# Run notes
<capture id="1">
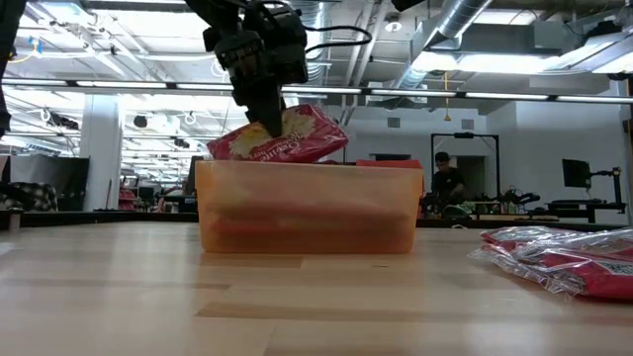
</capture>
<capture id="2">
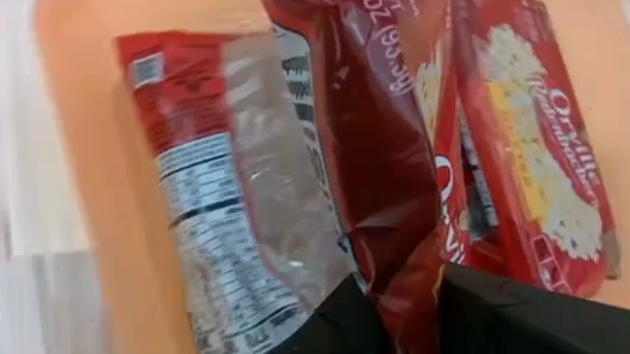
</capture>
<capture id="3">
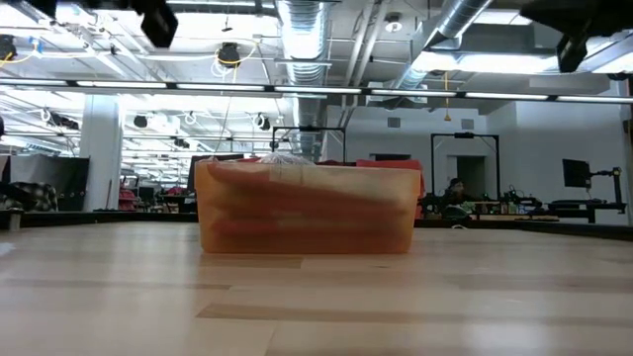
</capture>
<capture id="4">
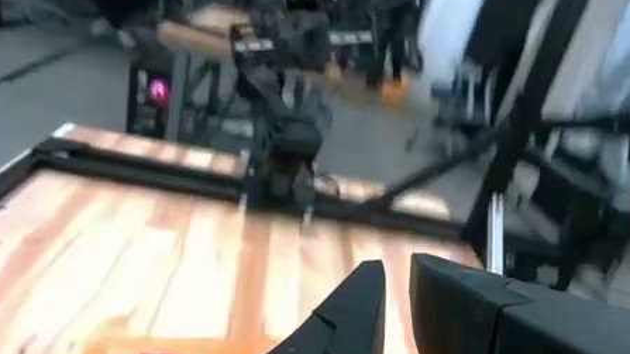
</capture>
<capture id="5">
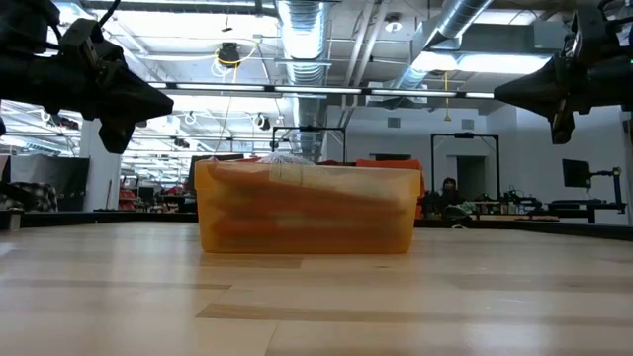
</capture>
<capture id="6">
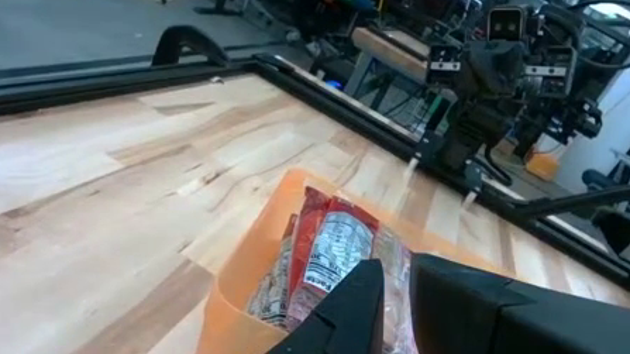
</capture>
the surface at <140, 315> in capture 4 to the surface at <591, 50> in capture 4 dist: 298.8 cm
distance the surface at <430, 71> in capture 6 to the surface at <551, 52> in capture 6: 16.1 cm
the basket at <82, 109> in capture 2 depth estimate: 22.6 cm
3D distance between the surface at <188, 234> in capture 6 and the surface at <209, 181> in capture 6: 10.1 cm
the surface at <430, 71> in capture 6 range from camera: 63.1 cm
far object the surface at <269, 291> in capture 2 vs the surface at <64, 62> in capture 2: the surface at <64, 62> in capture 2
